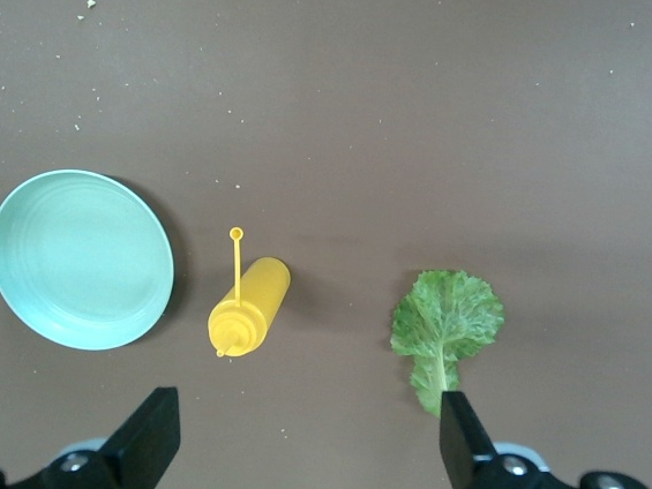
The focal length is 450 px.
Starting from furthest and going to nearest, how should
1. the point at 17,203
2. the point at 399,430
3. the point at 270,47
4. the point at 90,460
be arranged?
the point at 399,430
the point at 17,203
the point at 270,47
the point at 90,460

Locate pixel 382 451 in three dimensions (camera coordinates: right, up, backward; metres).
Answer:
(0.069, -0.251, -0.541)

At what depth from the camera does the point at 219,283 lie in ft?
1.656

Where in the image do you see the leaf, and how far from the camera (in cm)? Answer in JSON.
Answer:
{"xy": [444, 326], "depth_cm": 47.5}

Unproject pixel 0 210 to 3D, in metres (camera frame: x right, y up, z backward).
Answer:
(-0.338, 0.036, -0.473)

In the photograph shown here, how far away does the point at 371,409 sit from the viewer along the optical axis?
20.82 inches

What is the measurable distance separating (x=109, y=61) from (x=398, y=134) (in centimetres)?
30.5

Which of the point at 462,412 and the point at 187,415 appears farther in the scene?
the point at 187,415

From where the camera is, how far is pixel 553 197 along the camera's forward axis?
458mm

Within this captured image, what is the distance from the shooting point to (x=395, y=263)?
0.486m

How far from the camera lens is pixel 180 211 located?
48.9 cm

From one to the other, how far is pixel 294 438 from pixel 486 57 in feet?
1.570

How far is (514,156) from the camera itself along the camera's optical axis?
0.451 m

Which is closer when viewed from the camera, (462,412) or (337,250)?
(462,412)

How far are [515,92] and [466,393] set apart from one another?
338 millimetres

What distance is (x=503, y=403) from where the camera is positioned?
516mm

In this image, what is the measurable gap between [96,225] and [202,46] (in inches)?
8.78

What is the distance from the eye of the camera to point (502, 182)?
45.8cm
